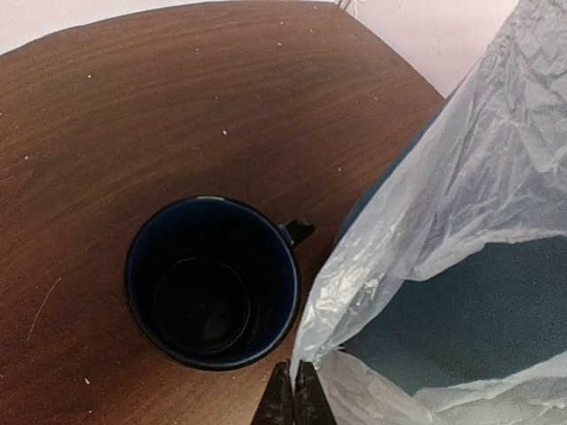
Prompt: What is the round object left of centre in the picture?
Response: A dark blue mug

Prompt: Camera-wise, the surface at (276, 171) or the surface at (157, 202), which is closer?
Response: The surface at (157, 202).

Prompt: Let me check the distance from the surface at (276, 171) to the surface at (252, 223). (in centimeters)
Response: 13.3 cm.

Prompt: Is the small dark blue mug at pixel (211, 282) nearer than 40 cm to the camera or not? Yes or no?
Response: Yes.

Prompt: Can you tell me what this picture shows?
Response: An empty dark blue mug sits on a brown wood-grain surface, beside a dark teal object partly covered in clear, crinkled plastic, with a black gripper tip at the bottom edge.

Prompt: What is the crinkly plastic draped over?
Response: A dark teal surface

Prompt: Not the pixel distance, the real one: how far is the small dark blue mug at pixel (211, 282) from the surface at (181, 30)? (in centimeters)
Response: 35.4 cm.

